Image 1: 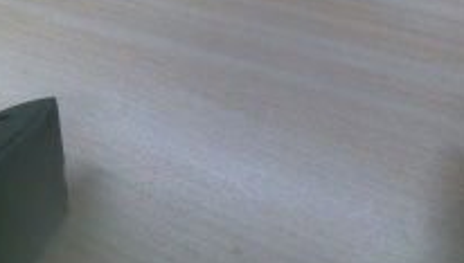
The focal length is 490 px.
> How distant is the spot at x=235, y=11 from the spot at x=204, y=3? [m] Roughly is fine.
0.01 meters
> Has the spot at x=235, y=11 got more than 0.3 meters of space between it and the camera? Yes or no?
no
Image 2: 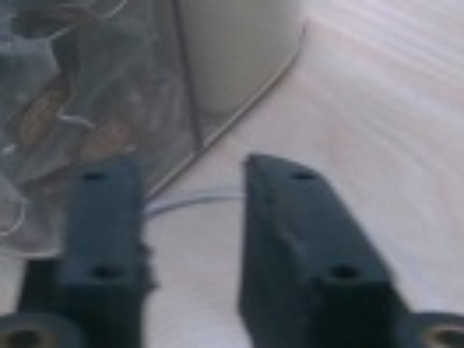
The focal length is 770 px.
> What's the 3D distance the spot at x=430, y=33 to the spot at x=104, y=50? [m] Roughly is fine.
0.14 meters
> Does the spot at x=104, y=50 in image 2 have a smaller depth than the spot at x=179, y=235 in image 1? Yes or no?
no
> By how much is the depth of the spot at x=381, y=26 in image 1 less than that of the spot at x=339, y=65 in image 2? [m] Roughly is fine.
0.16 meters
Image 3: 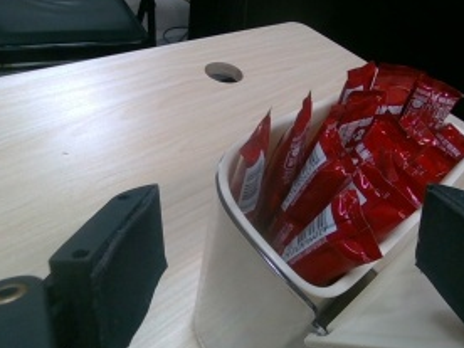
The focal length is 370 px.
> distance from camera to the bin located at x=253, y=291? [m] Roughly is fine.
0.14 meters
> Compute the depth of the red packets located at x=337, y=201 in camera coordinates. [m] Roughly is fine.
0.13 meters
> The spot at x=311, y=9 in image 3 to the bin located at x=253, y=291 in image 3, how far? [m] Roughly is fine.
1.21 meters
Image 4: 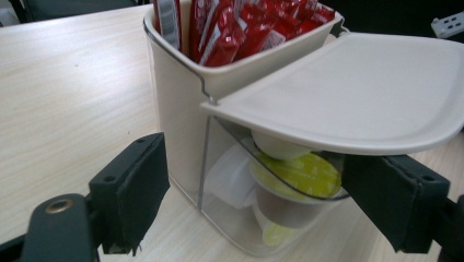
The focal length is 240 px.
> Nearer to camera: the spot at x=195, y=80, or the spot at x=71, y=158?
the spot at x=195, y=80
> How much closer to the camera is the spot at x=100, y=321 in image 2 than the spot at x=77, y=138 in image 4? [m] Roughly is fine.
0.15 meters
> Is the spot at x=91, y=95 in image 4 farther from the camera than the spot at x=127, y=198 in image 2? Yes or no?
yes
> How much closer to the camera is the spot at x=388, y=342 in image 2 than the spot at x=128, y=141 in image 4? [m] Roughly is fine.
0.16 meters
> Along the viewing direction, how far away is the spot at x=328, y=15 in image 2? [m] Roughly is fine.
0.30 meters
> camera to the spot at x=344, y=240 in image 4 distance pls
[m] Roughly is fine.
0.21 meters
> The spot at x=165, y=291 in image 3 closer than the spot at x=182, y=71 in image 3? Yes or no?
yes
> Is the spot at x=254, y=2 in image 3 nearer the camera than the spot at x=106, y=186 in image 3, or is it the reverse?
the spot at x=106, y=186 in image 3
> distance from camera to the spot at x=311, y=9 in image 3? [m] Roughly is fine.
1.17 meters
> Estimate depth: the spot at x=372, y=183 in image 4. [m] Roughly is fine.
0.08 meters
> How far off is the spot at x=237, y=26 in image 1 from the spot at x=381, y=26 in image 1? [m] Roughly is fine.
0.04 meters
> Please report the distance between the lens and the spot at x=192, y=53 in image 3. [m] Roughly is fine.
0.49 meters
